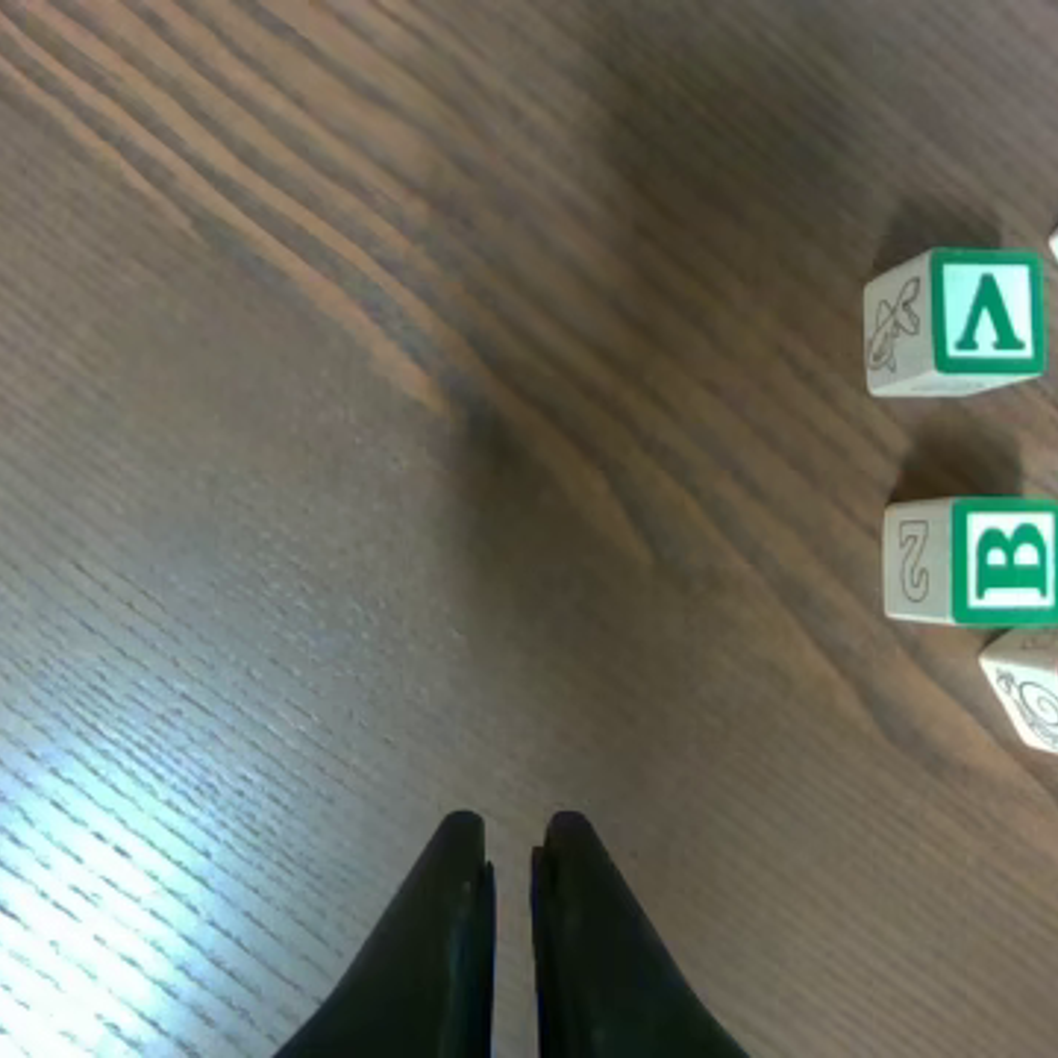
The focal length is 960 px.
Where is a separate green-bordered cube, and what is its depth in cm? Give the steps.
Location: (1009, 539)
Edges: (1009, 498), (1009, 624)
Span in the image = 624 - 498 = 126 px
True span ≈ 3.0 cm
Distance = focal length × true span / span in the image = 960 × 3.0 / 126 = 22.9 cm
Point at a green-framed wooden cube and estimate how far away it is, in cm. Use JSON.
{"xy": [956, 304], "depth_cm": 22.5}
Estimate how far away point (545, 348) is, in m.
0.241
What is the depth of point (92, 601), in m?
0.223
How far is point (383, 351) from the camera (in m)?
0.235
